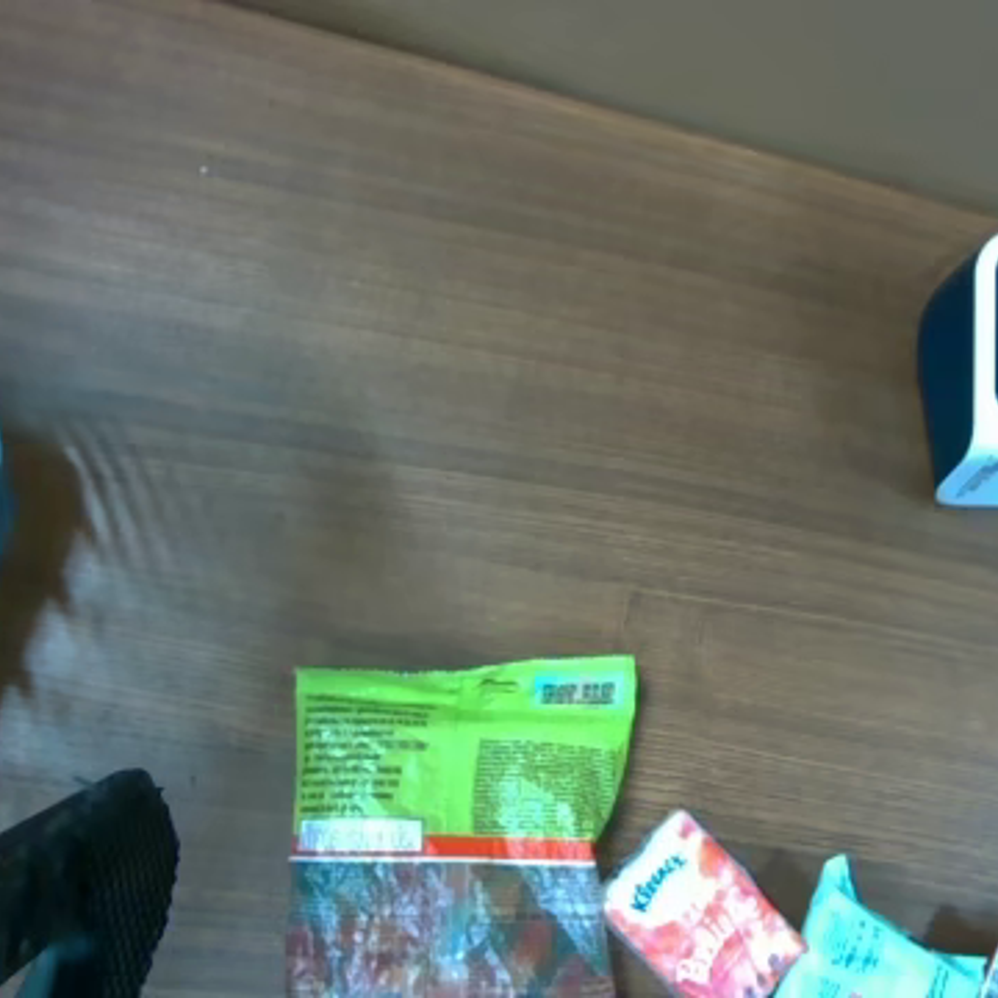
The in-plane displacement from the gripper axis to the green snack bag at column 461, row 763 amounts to 6.6cm to the left and 18.3cm down.
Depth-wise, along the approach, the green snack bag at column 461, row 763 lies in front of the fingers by 20.9cm.
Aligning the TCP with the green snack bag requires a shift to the left.
